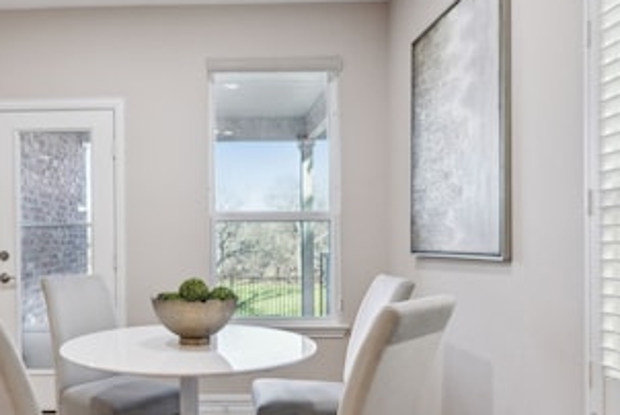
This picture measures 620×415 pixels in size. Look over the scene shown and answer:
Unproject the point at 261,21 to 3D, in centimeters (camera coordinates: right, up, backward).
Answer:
(-35, 118, -344)

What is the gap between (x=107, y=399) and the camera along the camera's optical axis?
6.47 ft

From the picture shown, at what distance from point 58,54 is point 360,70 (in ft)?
6.37

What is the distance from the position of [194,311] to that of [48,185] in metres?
1.88

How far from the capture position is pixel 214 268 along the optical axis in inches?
130

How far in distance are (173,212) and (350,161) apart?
1.17 meters

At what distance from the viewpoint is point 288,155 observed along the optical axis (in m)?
3.52

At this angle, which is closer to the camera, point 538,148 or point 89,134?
point 538,148

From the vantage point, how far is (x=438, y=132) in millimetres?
2793

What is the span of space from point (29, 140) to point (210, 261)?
1434 millimetres

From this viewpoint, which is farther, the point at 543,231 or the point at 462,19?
the point at 462,19

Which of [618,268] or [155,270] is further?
[155,270]

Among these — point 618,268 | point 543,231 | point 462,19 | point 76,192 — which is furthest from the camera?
point 76,192

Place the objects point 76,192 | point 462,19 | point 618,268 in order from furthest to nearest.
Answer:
point 76,192
point 462,19
point 618,268

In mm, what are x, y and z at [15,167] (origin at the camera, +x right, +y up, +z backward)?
(-1924, 270, -3100)

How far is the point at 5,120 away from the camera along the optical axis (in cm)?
310

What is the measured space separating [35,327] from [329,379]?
194cm

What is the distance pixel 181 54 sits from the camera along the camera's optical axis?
3324 mm

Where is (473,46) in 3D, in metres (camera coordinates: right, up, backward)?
(0.64, 0.67, -2.49)

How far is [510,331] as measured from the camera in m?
2.21

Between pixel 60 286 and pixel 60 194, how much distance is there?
1.09 m

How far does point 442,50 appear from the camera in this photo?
2760mm

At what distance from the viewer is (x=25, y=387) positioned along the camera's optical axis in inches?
46.2
